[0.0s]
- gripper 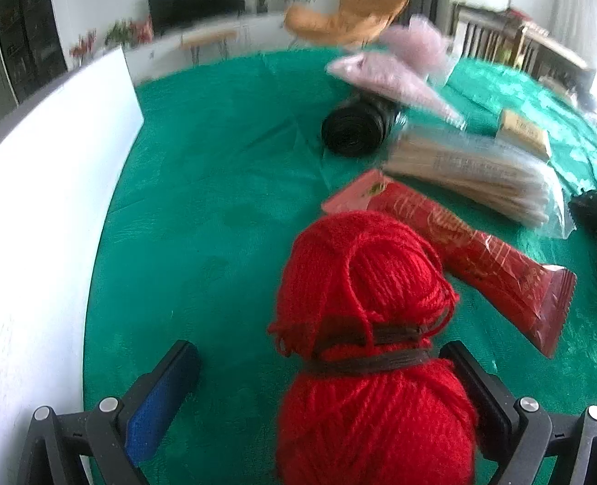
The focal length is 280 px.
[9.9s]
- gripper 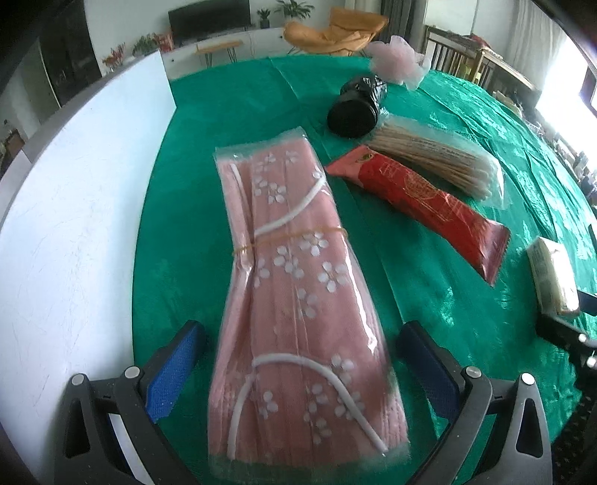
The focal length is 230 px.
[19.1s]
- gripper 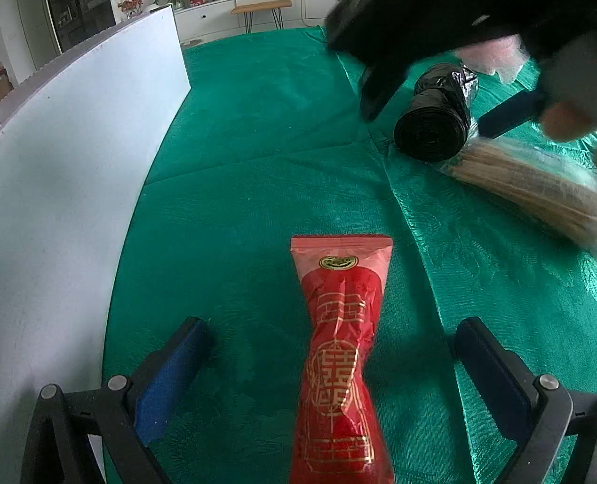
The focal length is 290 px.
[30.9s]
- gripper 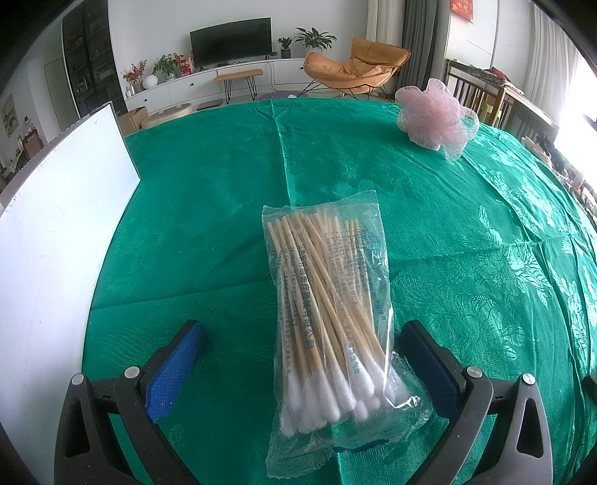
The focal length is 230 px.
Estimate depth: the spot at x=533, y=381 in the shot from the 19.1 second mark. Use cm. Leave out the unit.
5.6
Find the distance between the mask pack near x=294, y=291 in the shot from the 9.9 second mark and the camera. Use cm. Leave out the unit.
9.6
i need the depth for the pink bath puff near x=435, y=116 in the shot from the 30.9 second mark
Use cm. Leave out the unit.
19.8
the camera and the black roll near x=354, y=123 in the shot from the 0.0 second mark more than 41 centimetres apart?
no
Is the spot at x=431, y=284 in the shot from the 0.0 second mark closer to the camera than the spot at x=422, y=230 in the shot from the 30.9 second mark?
yes
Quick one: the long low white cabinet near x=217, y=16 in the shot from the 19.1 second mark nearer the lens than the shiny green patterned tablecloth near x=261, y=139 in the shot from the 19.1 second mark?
no
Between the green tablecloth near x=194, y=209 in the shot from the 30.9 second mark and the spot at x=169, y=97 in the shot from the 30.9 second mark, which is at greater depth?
spot at x=169, y=97 in the shot from the 30.9 second mark
